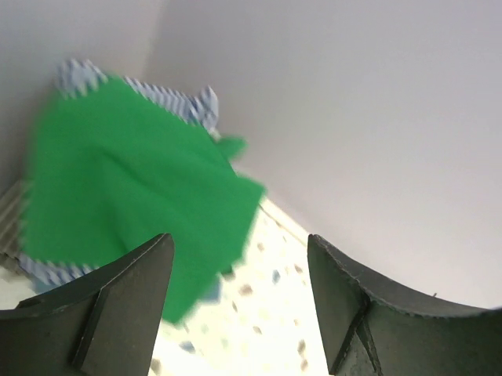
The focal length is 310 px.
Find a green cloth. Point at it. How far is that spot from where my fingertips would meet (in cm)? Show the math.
Where the fingertips would meet: at (239, 241), depth ≈ 14.8 cm
Green cloth: at (122, 174), depth ≈ 23.3 cm
Forward = object depth − fingertip depth = 23.3 − 14.8 = 8.5 cm
Right of the fingertips ≈ -9.4 cm
Down from the fingertips ≈ -3.7 cm
Straight-line distance = √(forward² + right² + down²) = √(8.5² + (-9.4)² + (-3.7)²) = 13.2 cm
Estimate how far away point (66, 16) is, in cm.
23.9
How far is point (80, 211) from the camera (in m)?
0.233
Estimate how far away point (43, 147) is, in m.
0.215
